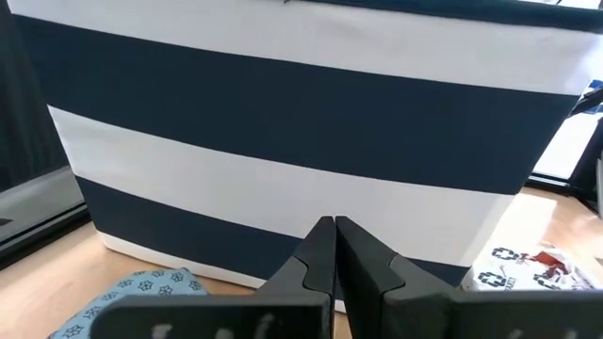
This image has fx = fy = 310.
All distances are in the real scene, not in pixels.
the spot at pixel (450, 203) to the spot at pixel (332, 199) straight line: 7.9 centimeters.
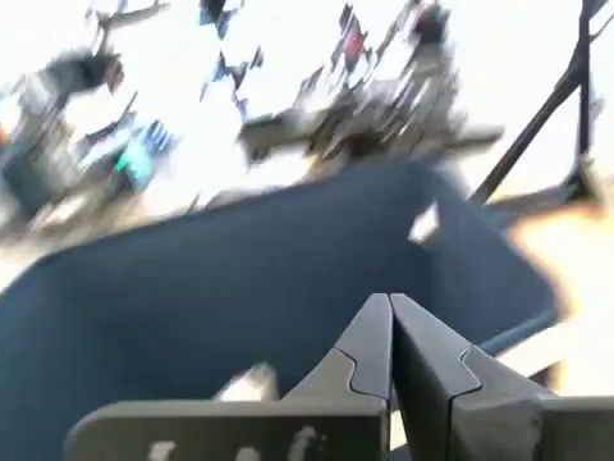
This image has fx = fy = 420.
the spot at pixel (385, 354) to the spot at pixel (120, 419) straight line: 4.6 centimeters.
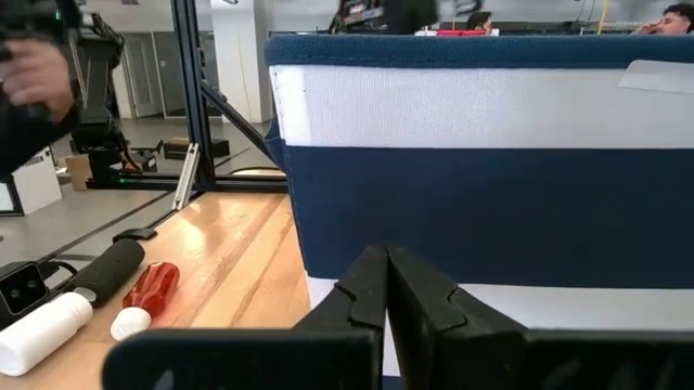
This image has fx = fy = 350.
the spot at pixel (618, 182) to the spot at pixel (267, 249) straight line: 45.6 centimeters.
